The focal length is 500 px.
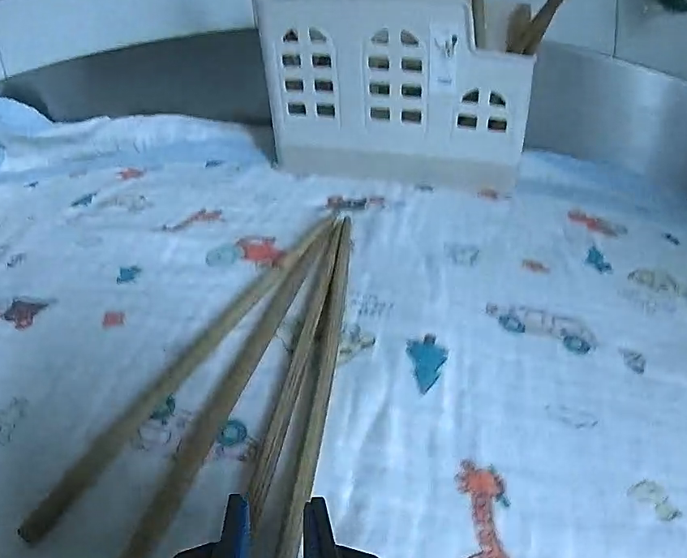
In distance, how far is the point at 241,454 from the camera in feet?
0.536

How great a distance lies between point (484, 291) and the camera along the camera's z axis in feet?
0.816

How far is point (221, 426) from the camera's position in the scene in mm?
174

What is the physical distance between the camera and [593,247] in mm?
296

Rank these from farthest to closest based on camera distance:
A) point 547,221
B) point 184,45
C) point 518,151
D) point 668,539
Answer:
point 184,45 → point 518,151 → point 547,221 → point 668,539

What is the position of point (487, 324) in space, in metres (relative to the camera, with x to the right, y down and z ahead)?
(0.067, 0.019, 0.226)

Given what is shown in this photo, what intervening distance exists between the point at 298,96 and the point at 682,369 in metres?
0.299

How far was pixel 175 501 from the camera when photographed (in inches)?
5.73

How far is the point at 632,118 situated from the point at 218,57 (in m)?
0.378

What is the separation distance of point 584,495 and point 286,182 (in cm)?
29.3

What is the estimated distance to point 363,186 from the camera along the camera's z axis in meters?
0.359

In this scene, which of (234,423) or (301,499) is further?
(234,423)

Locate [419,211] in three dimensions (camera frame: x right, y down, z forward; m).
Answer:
(0.050, -0.045, 0.324)

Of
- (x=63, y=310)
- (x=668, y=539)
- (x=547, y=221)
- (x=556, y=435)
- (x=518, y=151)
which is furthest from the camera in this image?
(x=518, y=151)

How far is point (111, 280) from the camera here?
0.262 metres

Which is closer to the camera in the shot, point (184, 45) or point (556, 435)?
point (556, 435)

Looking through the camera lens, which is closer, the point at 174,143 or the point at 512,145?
the point at 512,145

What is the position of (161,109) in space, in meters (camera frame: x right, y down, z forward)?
(-0.176, -0.181, 0.470)

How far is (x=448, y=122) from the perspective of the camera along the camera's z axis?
13.39 inches

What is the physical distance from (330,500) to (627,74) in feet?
1.392

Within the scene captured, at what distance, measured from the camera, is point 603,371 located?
0.201 meters

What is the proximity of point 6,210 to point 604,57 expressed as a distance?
546mm

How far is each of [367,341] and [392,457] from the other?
6.1 centimetres
